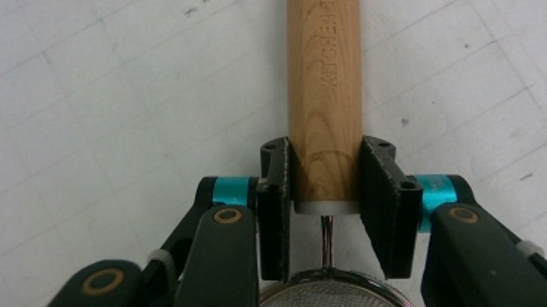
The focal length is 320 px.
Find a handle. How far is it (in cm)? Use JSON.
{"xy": [323, 5], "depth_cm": 8.9}
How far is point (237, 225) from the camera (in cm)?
6.2
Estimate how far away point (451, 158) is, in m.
0.11
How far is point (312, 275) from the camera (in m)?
0.09
